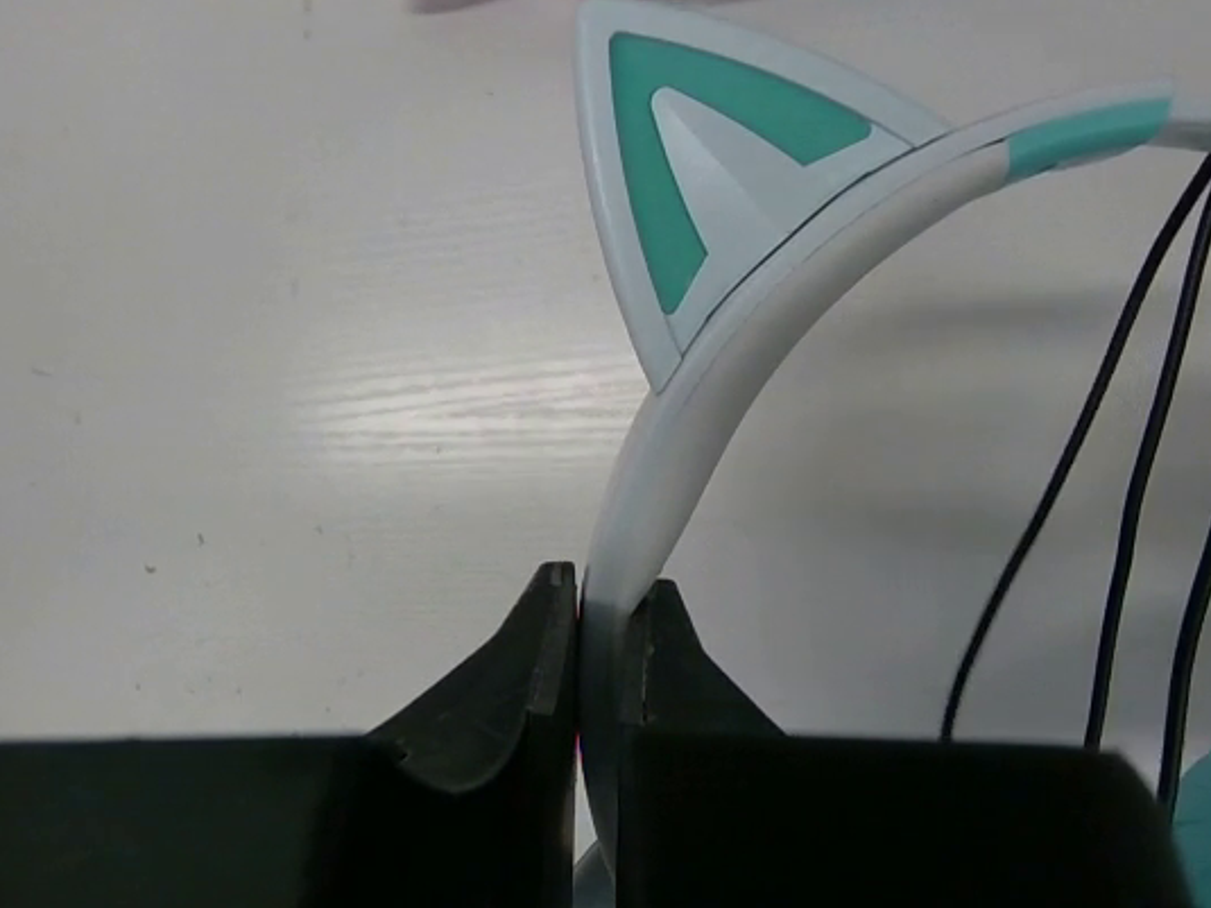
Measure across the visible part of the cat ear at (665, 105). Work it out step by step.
Physical span ≈ 4.1 cm
Edge pixels: (583, 14), (785, 239)
Apparent span = sqrt((785 - 583)^2 + (239 - 14)^2) = 302 px
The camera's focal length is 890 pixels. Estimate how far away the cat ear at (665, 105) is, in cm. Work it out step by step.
Depth = focal length * physical span / apparent span = 890 * 4.1 / 302 = 12.1 cm
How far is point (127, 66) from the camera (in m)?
0.349
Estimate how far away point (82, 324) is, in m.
0.358
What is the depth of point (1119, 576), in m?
0.321
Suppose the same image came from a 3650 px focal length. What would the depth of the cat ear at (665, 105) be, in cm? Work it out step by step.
Depth = focal length * physical span / apparent span = 3650 * 4.1 / 302 = 49.6 cm
